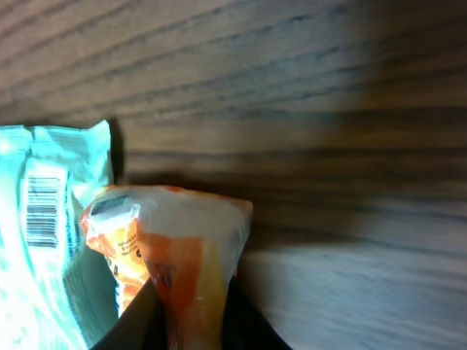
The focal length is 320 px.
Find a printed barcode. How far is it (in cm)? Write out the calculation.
Location: (45, 202)
Endpoints: (41, 246), (45, 177)
Span in pixels = sqrt((45 - 41)**2 + (246 - 177)**2) = 69 px
True span ~ 2.3 cm
Distance = focal length * true span / span in pixels = 320 * 2.3 / 69 = 10.7 cm
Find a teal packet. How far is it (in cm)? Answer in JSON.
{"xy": [15, 178], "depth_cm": 10.2}
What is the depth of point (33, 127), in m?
0.11
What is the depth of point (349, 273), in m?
0.09
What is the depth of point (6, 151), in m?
0.11
